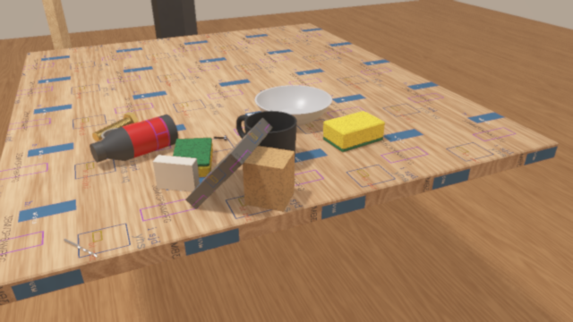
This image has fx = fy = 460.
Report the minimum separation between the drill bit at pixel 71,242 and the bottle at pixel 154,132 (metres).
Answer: 0.162
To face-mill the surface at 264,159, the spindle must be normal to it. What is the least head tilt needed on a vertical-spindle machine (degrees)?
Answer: 0
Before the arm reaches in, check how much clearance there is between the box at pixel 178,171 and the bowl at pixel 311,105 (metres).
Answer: 0.198
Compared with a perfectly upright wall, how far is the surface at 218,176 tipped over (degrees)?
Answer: 0
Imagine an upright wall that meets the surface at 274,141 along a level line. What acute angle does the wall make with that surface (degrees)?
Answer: 2
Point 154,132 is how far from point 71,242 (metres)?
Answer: 0.229
